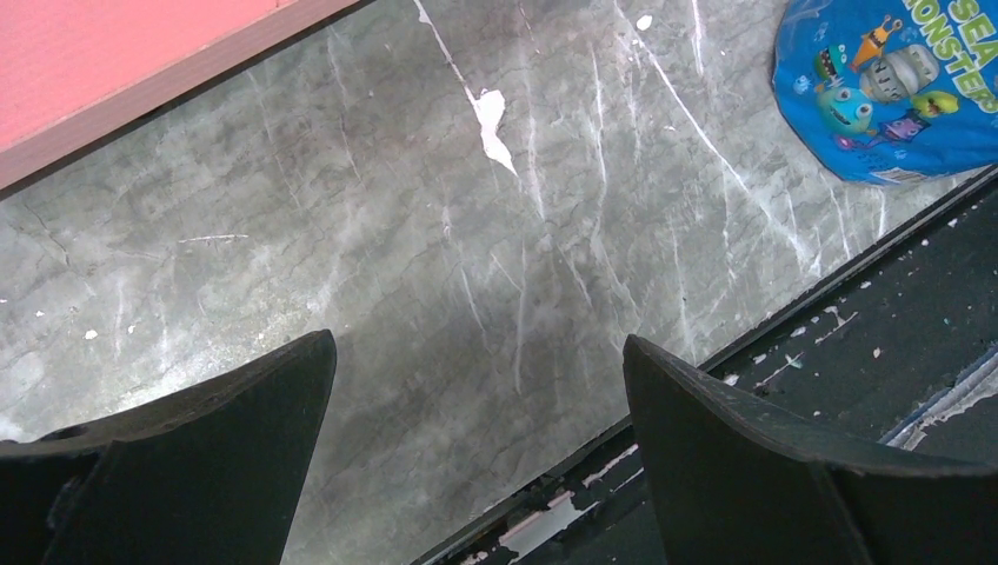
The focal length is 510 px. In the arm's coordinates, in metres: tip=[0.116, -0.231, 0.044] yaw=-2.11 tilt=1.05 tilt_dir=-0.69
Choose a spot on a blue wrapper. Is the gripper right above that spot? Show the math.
Blue wrapper: pixel (895, 94)
Spot straight below the gripper: (455, 347)
Gap right in the picture ≈ 0.151 m
Gap up in the picture ≈ 0.093 m
Picture right, in the arm's axes = (cos(yaw), sin(yaw)) = (cos(-2.11), sin(-2.11)) = (-0.513, -0.858)
Picture up, in the arm's axes = (-sin(yaw), cos(yaw)) = (0.858, -0.513)
Move = gap right × picture right + gap up × picture up = 0.151 × (-0.513, -0.858) + 0.093 × (0.858, -0.513) = (0.002, -0.177) m
Target = tip + move = (0.116, -0.231) + (0.002, -0.177) = (0.118, -0.408) m
Distance to move = √(0.002² + (-0.177)²) = 0.177 m
Lined up (within 0.02 m)? 0.177 ≥ 0.02, so no
